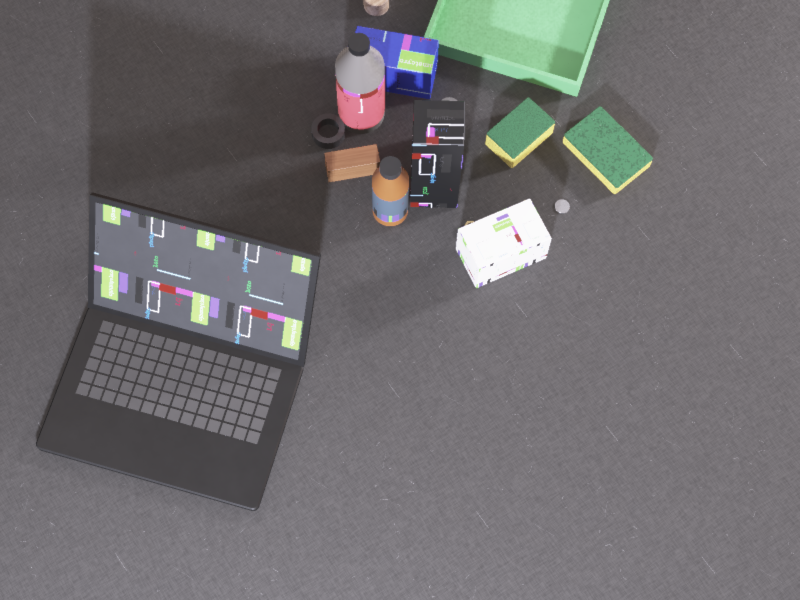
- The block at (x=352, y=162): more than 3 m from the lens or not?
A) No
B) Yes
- A)
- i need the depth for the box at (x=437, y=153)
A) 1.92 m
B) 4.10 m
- A)
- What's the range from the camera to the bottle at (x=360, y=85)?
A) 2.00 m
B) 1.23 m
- A)
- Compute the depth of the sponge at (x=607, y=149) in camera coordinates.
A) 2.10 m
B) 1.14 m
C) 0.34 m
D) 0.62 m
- A)
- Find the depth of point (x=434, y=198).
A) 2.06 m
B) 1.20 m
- A)
